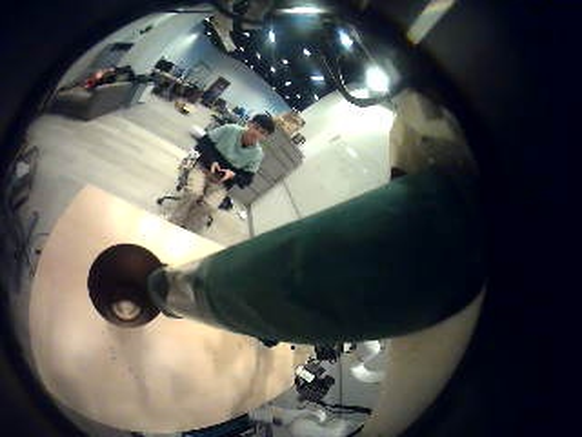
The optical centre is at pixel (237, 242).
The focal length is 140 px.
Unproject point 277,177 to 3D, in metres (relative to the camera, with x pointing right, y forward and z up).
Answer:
(0.639, 2.153, 1.115)

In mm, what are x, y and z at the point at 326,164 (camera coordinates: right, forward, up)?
(1209, 1539, 1090)

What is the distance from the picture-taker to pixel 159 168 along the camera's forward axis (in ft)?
4.81

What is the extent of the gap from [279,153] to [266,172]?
365mm

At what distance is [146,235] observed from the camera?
41.5 centimetres

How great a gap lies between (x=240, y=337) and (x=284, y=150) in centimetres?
227.8

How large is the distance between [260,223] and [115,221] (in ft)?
6.46

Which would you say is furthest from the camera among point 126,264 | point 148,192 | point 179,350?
point 148,192

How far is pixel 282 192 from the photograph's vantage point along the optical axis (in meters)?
2.04

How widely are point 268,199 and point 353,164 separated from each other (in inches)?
55.21

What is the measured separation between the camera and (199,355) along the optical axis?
0.35 meters

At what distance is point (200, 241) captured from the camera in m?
0.58

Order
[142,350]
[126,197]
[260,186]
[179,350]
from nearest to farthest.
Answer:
1. [142,350]
2. [179,350]
3. [126,197]
4. [260,186]

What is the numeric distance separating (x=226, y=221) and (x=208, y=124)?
3490 mm

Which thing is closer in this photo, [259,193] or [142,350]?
[142,350]

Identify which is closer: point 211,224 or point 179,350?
point 179,350

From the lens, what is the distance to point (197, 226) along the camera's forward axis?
1.53 meters

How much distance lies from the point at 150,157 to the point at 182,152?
0.74 meters

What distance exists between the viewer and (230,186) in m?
1.32

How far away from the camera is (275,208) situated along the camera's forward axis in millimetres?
2028

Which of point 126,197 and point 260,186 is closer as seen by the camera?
point 126,197

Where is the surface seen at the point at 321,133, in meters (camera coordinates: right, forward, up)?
(1.443, 1.768, 1.941)

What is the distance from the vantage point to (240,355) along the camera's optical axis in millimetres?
447
